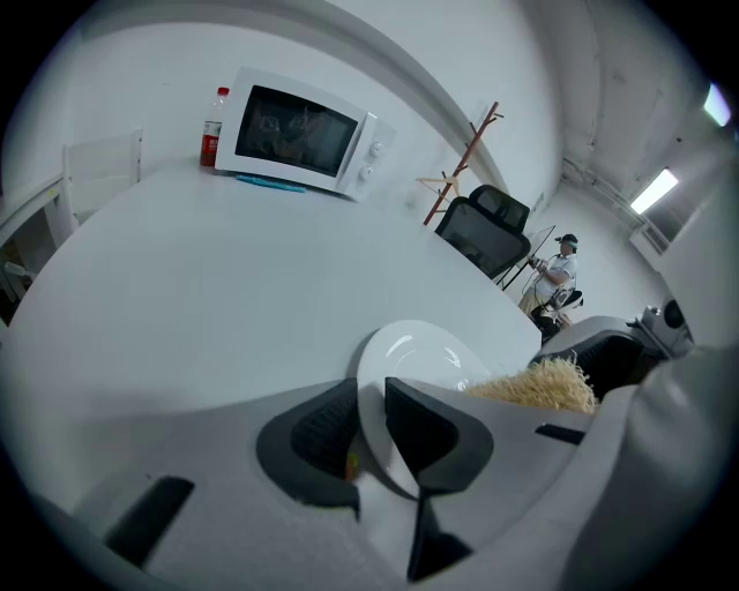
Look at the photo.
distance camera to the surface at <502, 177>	1.251 metres
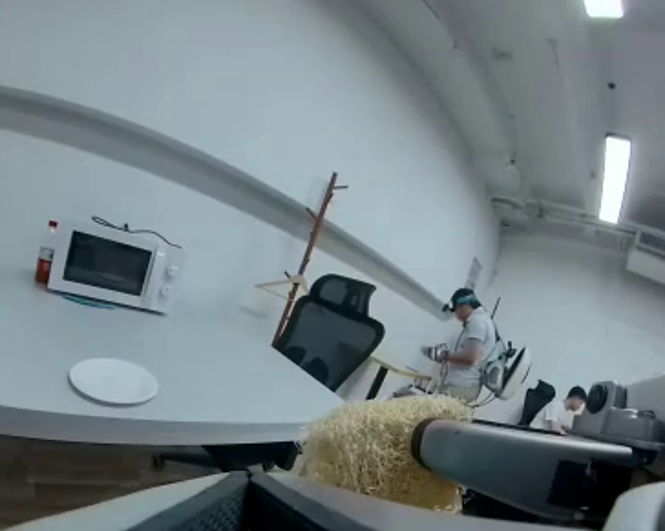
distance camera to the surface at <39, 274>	0.595 metres
